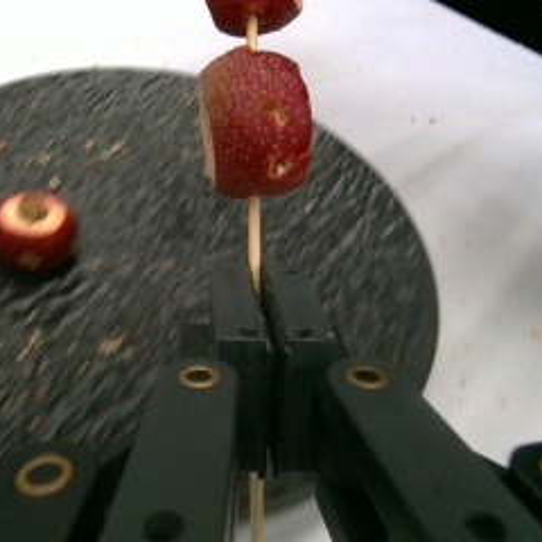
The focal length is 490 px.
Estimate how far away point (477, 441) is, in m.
0.170
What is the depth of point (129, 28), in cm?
31.9
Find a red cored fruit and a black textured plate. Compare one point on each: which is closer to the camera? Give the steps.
Red cored fruit: at (254, 95), depth ≈ 7.8 cm
Black textured plate: at (7, 360), depth ≈ 14.6 cm
Compare the depths: 7.8 < 14.6
Answer: red cored fruit
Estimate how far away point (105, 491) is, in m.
0.061
